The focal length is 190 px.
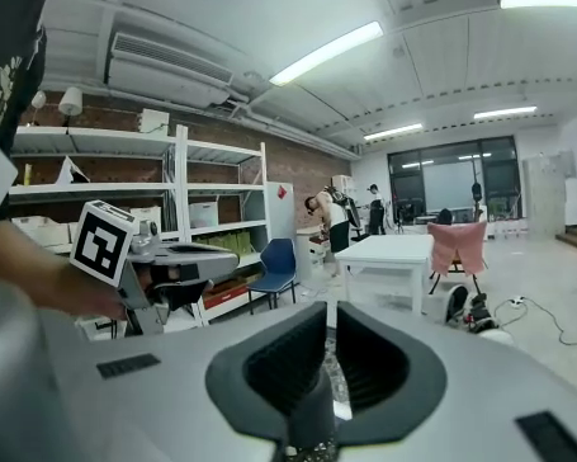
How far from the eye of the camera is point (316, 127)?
11.949 ft

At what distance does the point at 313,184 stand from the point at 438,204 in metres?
3.245

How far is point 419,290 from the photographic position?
930 mm

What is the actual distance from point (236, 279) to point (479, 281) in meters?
3.095

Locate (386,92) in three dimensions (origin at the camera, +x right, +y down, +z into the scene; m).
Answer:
(1.423, -2.138, 2.210)

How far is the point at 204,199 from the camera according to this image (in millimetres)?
2416

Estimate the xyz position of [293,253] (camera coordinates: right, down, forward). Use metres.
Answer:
(0.050, 0.231, 1.998)

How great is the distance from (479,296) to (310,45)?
8.957 ft

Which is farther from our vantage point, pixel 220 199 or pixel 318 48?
pixel 220 199

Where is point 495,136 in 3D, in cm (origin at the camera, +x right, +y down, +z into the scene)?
(456.5, -206.1, 239.7)

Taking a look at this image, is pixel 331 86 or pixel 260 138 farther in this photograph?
pixel 260 138

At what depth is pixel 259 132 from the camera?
9.850 ft

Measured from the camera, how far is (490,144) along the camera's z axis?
101.70 inches

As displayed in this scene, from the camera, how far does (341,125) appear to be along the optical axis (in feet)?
11.028

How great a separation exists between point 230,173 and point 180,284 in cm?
269.4

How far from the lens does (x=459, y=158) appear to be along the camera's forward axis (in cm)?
318.6

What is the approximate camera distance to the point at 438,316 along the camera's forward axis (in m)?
1.393

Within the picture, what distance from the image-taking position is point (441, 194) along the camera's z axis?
3.728 m

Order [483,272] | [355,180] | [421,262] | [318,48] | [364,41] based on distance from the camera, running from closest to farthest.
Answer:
[421,262] < [364,41] < [318,48] < [483,272] < [355,180]

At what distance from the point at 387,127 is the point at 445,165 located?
5.991ft

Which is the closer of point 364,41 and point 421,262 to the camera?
point 421,262

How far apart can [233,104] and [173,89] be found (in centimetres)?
86.5

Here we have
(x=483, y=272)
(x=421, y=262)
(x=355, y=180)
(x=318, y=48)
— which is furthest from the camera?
(x=355, y=180)
